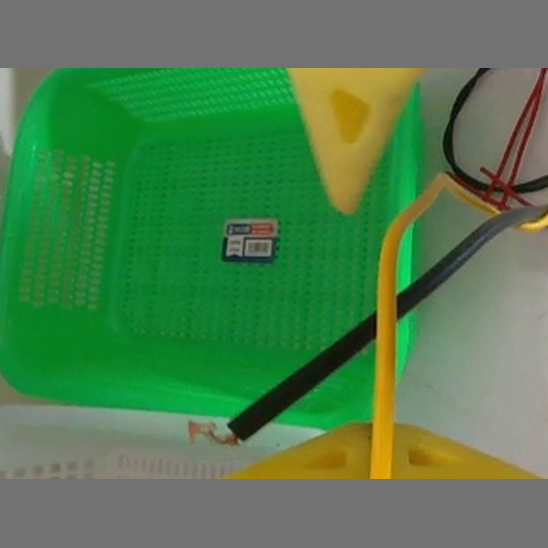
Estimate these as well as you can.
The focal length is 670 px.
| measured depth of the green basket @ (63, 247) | 61 cm. |
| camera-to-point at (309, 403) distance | 42 cm. |
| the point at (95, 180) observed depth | 62 cm. |
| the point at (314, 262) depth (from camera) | 51 cm. |
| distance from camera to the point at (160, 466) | 57 cm. |
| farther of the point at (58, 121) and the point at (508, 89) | The point at (58, 121). |
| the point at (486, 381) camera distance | 42 cm. |
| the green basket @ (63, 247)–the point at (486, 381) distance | 38 cm. |
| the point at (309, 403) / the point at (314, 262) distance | 12 cm. |
